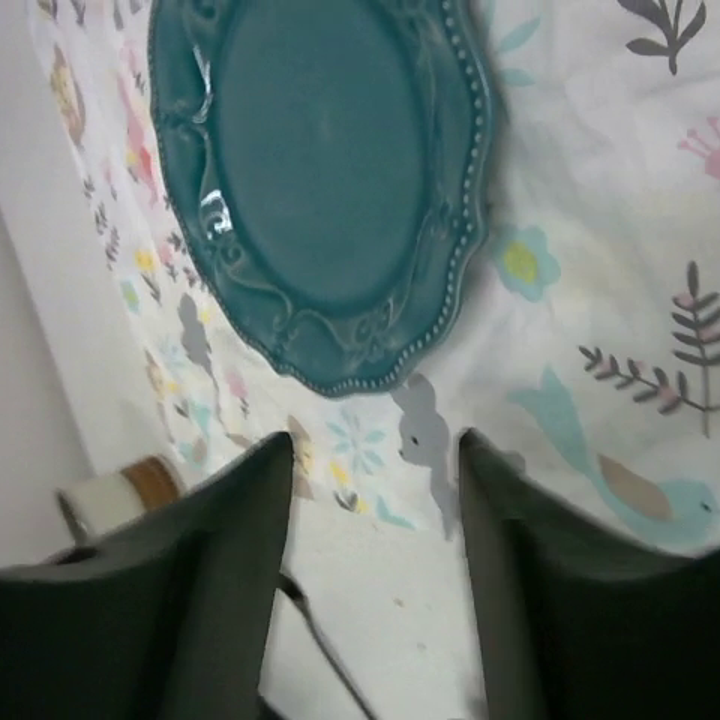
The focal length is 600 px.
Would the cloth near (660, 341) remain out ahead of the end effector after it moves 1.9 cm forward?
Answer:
Yes
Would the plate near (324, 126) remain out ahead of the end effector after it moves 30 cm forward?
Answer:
No
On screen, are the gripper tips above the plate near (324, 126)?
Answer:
No
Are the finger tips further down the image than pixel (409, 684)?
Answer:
No
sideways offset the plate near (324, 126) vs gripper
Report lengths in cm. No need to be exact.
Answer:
Left 2 cm
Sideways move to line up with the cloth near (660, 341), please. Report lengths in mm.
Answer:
Right 83 mm
